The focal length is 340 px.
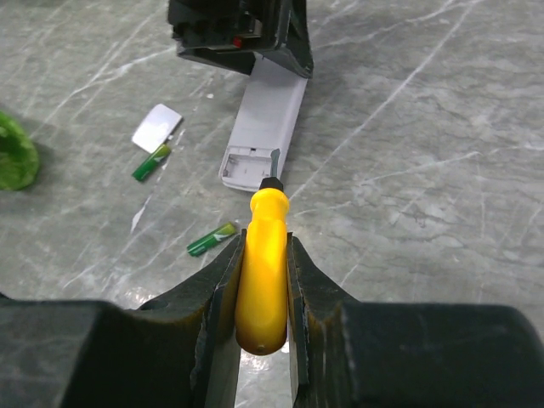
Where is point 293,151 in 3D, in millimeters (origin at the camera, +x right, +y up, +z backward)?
(14, 45, -296)

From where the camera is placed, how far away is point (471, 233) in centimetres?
24.2

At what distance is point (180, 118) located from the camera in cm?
33.0

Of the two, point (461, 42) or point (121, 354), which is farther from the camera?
point (461, 42)

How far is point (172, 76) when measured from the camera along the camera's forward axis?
356 mm

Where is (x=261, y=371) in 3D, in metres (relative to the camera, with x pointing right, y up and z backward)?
(-0.012, -0.124, -0.245)

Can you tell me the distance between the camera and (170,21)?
24.3 cm

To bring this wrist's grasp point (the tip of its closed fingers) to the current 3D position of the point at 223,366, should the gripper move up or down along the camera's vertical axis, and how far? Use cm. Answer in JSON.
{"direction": "down", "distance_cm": 2.3}

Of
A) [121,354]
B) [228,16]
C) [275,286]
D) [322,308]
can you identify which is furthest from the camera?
[228,16]

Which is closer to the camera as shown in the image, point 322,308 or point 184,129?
point 322,308

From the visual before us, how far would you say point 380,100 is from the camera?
292 mm

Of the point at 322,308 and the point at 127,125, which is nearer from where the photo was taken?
the point at 322,308

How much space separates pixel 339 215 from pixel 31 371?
248mm

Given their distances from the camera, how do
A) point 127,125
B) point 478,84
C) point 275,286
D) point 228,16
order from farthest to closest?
1. point 127,125
2. point 478,84
3. point 228,16
4. point 275,286

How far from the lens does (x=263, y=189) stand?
0.533ft

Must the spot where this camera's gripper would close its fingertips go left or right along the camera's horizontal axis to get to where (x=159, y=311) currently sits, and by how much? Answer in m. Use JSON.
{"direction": "left", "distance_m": 0.019}

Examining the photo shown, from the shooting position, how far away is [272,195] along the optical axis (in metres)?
0.16

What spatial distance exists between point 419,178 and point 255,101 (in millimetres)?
154

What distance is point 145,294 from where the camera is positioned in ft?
0.93

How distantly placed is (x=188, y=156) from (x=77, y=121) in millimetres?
151

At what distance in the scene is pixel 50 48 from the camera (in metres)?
0.42

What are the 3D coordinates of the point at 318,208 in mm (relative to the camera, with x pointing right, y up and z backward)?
(33, -5, -274)

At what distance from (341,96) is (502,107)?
0.428 ft

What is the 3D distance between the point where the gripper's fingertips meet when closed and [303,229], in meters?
0.12

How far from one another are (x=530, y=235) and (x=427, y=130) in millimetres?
107

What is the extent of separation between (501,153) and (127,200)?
1.067 feet

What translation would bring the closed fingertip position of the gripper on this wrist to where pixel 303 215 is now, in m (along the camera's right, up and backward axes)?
(0.026, 0.008, -0.126)
